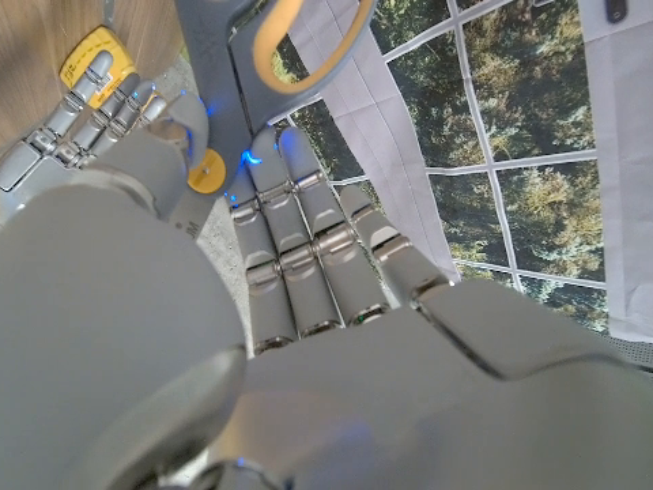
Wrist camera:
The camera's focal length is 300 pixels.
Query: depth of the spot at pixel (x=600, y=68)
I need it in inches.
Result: 14.9 in
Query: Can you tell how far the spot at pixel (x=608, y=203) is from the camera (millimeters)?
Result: 454 mm
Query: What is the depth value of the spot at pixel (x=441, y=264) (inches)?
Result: 29.1 in
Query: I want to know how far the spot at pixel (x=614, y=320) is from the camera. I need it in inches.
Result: 21.4 in
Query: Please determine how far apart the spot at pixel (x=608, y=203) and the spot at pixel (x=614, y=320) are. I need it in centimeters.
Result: 19.8 cm
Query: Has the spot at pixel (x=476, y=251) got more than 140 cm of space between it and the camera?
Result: no
